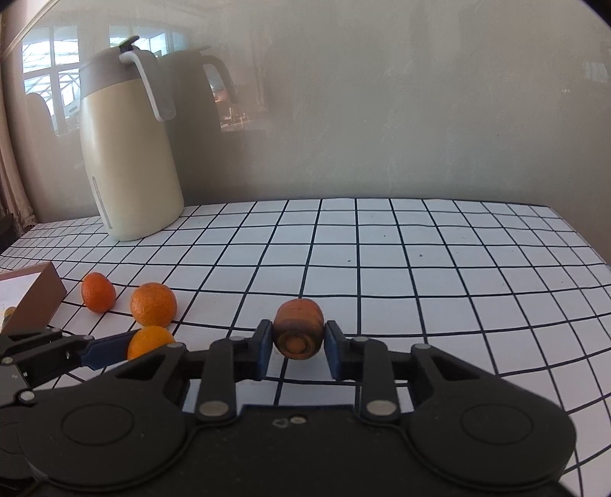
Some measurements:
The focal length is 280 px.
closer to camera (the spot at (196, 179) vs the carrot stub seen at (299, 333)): carrot stub seen at (299, 333)
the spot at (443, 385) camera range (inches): 2.4
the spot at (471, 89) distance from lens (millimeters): 295
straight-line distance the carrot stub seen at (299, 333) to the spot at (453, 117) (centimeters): 37.7
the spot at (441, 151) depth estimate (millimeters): 356
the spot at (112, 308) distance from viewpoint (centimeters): 24.0
